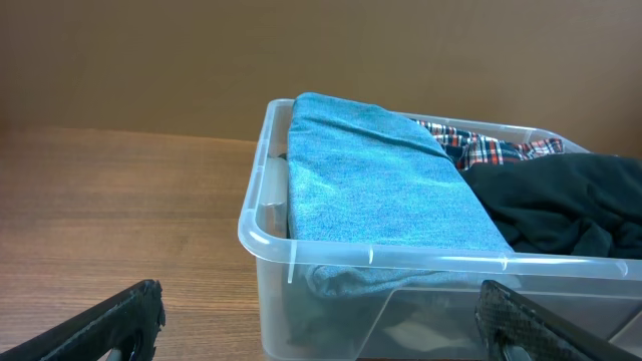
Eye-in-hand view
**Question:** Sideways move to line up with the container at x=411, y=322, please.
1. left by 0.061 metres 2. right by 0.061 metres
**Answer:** 2

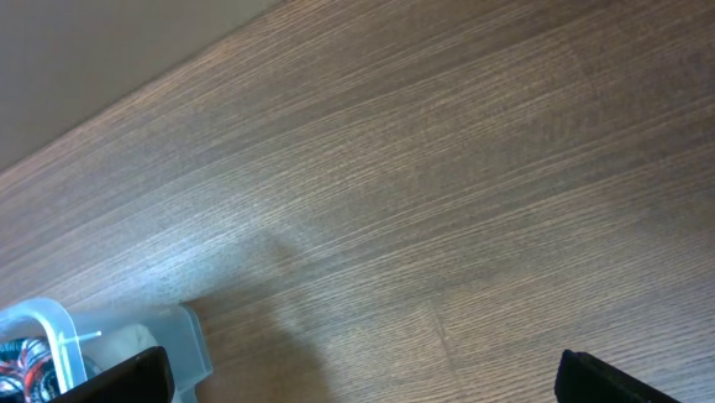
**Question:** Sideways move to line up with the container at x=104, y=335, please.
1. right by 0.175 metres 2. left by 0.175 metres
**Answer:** 2

